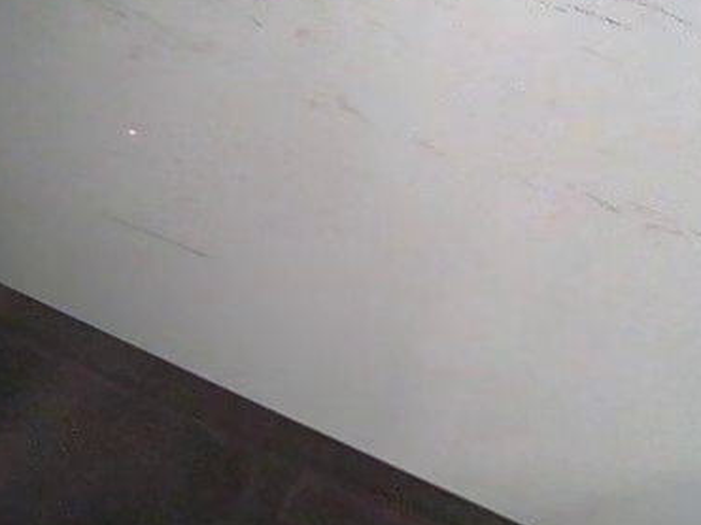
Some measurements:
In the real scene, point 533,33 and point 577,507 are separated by 0.43 meters, point to point.
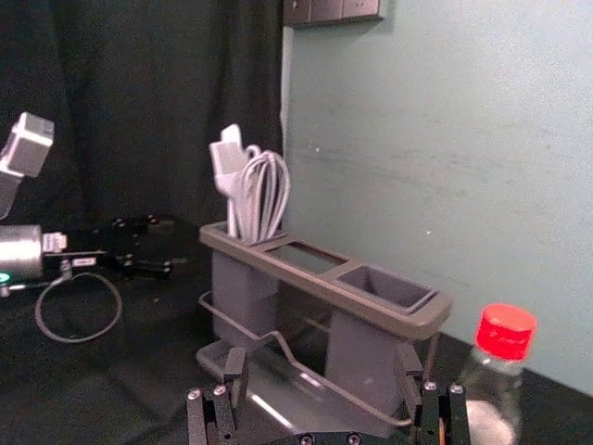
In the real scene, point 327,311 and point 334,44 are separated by 0.62 meters, point to point.
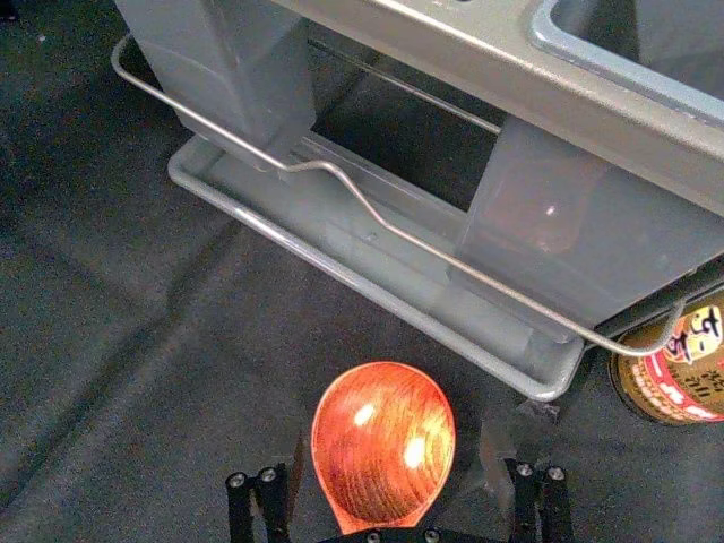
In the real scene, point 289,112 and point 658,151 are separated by 0.15 meters, point to point.
